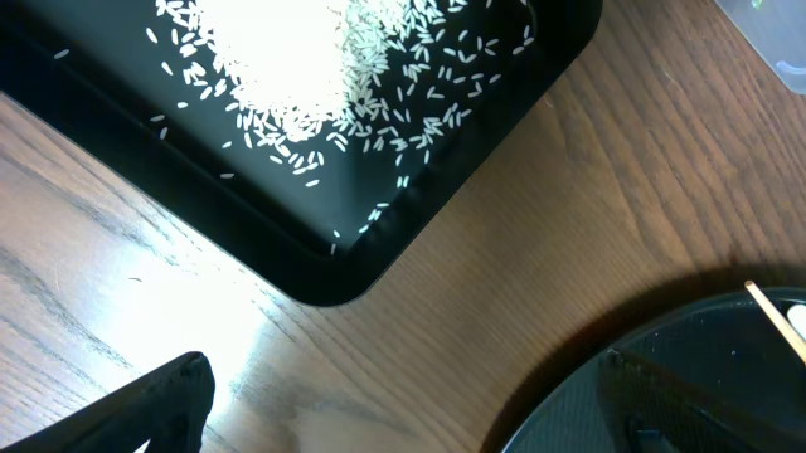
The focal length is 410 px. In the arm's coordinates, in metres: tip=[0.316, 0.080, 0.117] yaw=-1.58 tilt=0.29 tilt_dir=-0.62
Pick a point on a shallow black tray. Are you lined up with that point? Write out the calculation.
Shallow black tray: at (68, 88)
Spot straight below the gripper: (367, 248)
Offset right in the image ≈ -0.125 m
Offset up in the image ≈ 0.072 m
Image right, in the arm's axes = (cos(yaw), sin(yaw)) = (cos(-1.58), sin(-1.58)) = (-0.009, -1.000)
Image up, in the arm's axes = (-sin(yaw), cos(yaw)) = (1.000, -0.009)
Move = offset right × image right + offset up × image up = -0.125 × (-0.009, -1.000) + 0.072 × (1.000, -0.009) = (0.073, 0.124) m
Target = tip + move = (0.316, 0.080) + (0.073, 0.124) = (0.389, 0.204) m
Length of the move = √(0.073² + 0.124²) = 0.144 m
Lined up (within 0.02 m)? 0.144 ≥ 0.02, so no
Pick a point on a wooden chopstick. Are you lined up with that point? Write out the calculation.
Wooden chopstick: at (782, 325)
Spot straight below the gripper: (367, 248)
Offset right in the image ≈ 0.270 m
Offset up in the image ≈ -0.065 m
Image right, in the arm's axes = (cos(yaw), sin(yaw)) = (cos(-1.58), sin(-1.58)) = (-0.009, -1.000)
Image up, in the arm's axes = (-sin(yaw), cos(yaw)) = (1.000, -0.009)
Move = offset right × image right + offset up × image up = 0.270 × (-0.009, -1.000) + (-0.065) × (1.000, -0.009) = (-0.067, -0.269) m
Target = tip + move = (0.316, 0.080) + (-0.067, -0.269) = (0.249, -0.189) m
Length of the move = √((-0.067)² + (-0.269)²) = 0.277 m
Lined up (within 0.02 m)? 0.277 ≥ 0.02, so no
